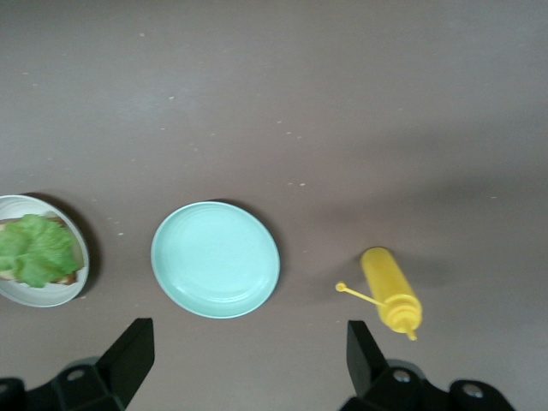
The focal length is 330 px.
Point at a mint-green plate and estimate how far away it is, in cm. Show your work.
Pixel: (216, 257)
Opposite edges: (151, 259), (279, 259)
Apparent span = 279 − 151 = 128 px
Physical span ≈ 20.1 cm
Distance = focal length × physical span / apparent span = 330 × 20.1 / 128 = 51.8 cm
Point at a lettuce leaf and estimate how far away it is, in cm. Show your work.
Pixel: (35, 243)
Opposite edges: (39, 216), (39, 287)
Apparent span = 287 − 216 = 71 px
Physical span ≈ 11.1 cm
Distance = focal length × physical span / apparent span = 330 × 11.1 / 71 = 51.6 cm
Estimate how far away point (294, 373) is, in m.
0.59
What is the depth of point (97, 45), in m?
0.46
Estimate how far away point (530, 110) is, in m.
0.43
